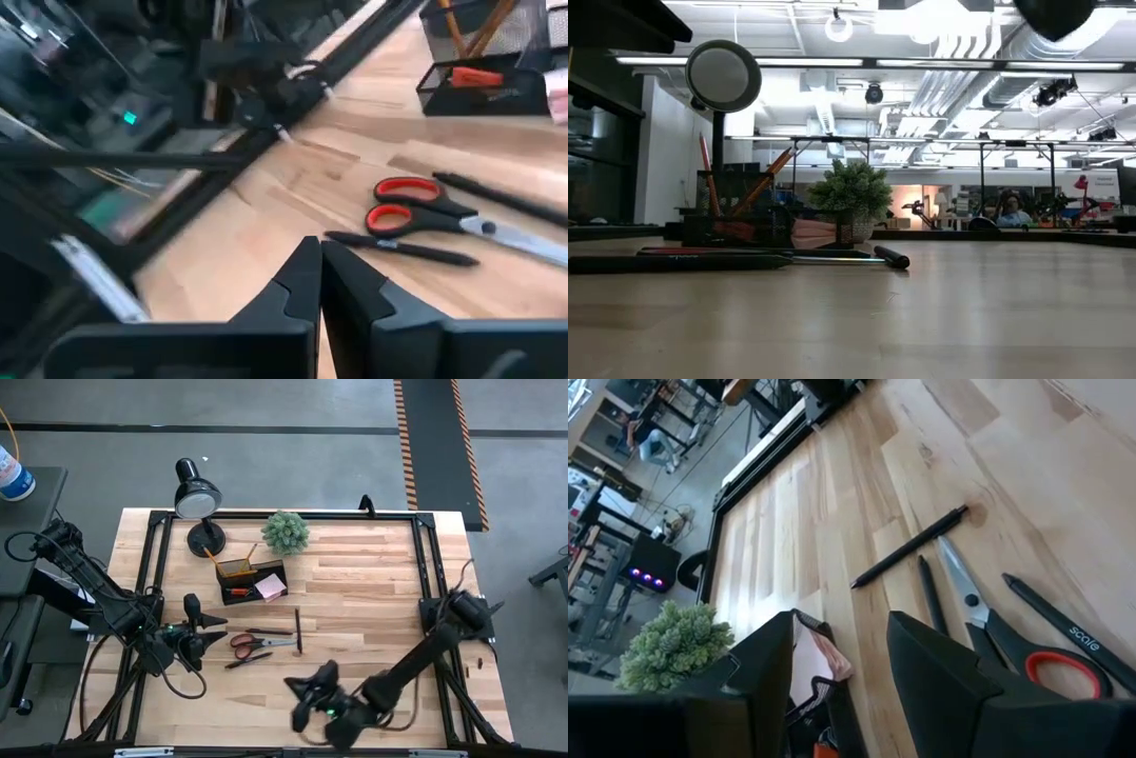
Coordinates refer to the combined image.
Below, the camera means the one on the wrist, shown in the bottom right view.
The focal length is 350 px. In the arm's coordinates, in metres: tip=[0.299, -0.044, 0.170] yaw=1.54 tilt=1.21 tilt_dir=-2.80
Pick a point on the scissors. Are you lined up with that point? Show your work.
Scissors: pixel (995, 630)
Going straight down, the gripper lands at: (1043, 741)
Error right in the picture ≈ -0.002 m
Error up in the picture ≈ 0.077 m
Picture right, in the arm's axes = (cos(yaw), sin(yaw)) = (cos(1.54), sin(1.54)) = (0.031, 1.000)
Picture up, in the arm's axes = (-sin(yaw), cos(yaw)) = (-1.000, 0.031)
Move = error right × picture right + error up × picture up = -0.002 × (0.031, 1.000) + 0.077 × (-1.000, 0.031) = (-0.077, 0.000) m
Goal = tip + move = (0.299, -0.044) + (-0.077, 0.000) = (0.222, -0.044) m
Distance to move = √((-0.077)² + 0.000²) = 0.077 m
Lined up (within 0.02 m)? 0.077 ≥ 0.02, so no
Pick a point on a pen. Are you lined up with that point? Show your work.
Pen: pixel (909, 549)
Going straight down, the gripper lands at: (1043, 741)
Error right in the picture ≈ -0.052 m
Error up in the picture ≈ 0.193 m
Picture right, in the arm's axes = (cos(yaw), sin(yaw)) = (cos(1.54), sin(1.54)) = (0.031, 1.000)
Picture up, in the arm's axes = (-sin(yaw), cos(yaw)) = (-1.000, 0.031)
Move = error right × picture right + error up × picture up = -0.052 × (0.031, 1.000) + 0.193 × (-1.000, 0.031) = (-0.195, -0.046) m
Goal = tip + move = (0.299, -0.044) + (-0.195, -0.046) = (0.104, -0.090) m
Distance to move = √((-0.195)² + (-0.046)²) = 0.200 m
Lined up (within 0.02 m)? 0.200 ≥ 0.02, so no
